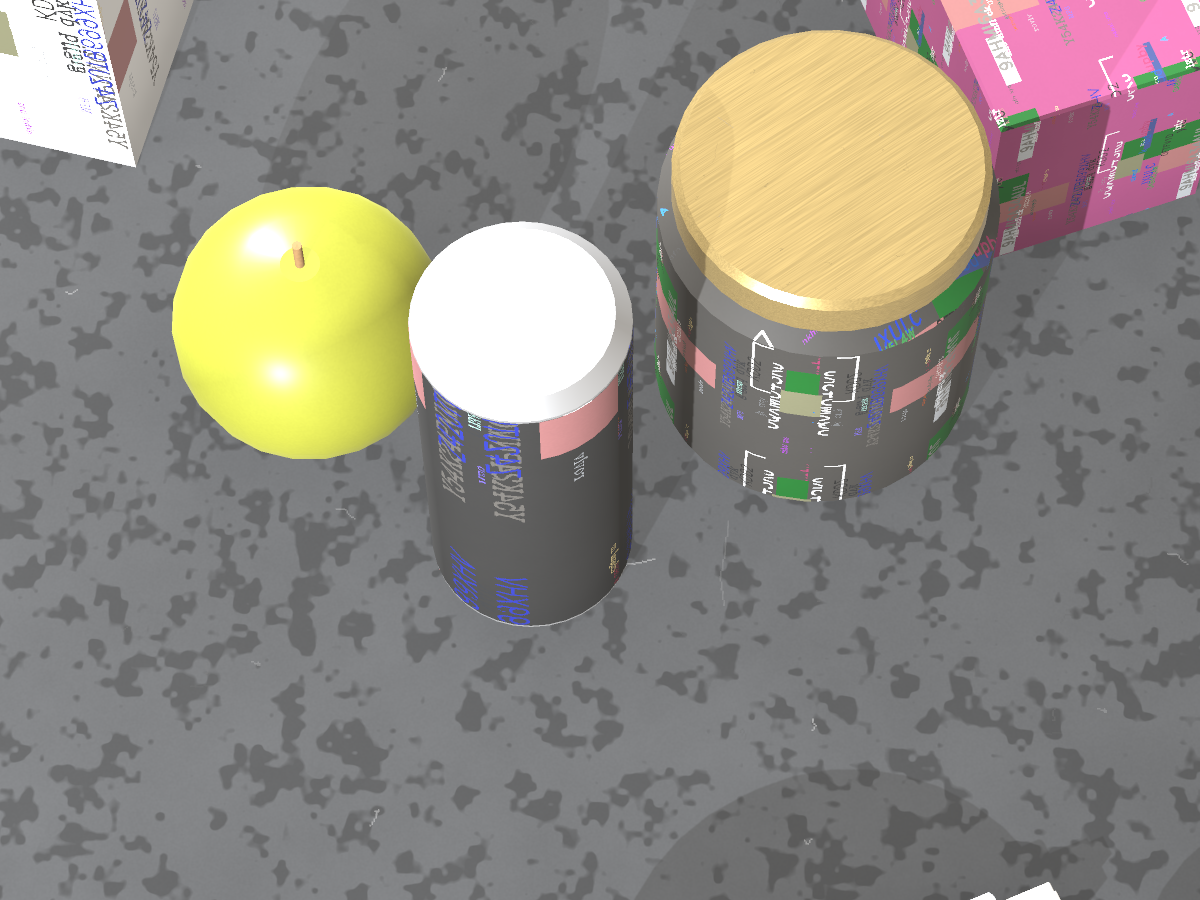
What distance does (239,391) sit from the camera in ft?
3.208

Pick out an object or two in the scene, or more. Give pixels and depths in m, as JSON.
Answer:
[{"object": "jar", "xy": [822, 264], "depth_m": 0.920}]

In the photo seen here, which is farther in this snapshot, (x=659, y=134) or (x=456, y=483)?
(x=659, y=134)

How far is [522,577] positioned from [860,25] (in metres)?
0.212

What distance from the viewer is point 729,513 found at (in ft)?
3.334

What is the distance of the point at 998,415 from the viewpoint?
40.47 inches

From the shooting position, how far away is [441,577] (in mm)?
1009

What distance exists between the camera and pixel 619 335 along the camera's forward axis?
2.922 feet

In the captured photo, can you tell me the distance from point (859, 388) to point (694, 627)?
91 millimetres

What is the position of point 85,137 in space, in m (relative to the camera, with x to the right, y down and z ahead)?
(-0.143, -0.087, 1.052)

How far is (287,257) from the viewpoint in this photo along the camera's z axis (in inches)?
38.36

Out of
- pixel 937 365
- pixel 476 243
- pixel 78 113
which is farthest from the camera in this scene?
pixel 78 113

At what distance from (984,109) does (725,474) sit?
11.9cm

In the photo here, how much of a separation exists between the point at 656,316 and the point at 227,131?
14.9 centimetres

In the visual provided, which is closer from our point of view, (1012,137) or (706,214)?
(706,214)

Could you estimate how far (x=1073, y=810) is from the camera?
3.217ft

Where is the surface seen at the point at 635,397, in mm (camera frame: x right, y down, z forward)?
(10, -14, 1031)

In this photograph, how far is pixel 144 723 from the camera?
992 mm
